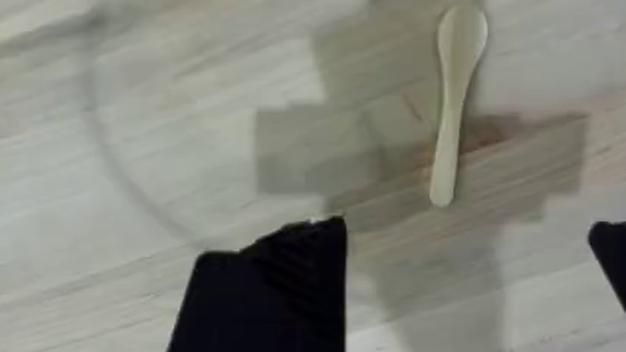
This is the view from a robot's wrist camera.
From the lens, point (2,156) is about 31.3 centimeters away.
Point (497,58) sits 28.8 centimeters from the camera.
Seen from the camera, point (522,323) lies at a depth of 33.3 centimeters.
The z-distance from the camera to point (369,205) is 31.4 centimeters.
